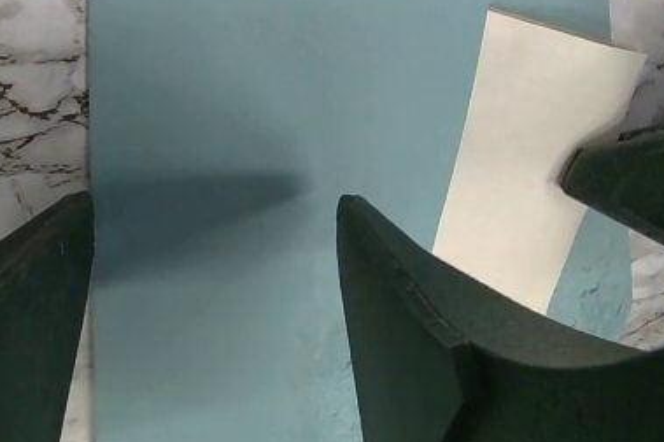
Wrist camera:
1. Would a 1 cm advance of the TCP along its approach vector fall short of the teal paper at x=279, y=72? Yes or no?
Yes.
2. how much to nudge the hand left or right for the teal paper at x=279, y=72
15 mm right.
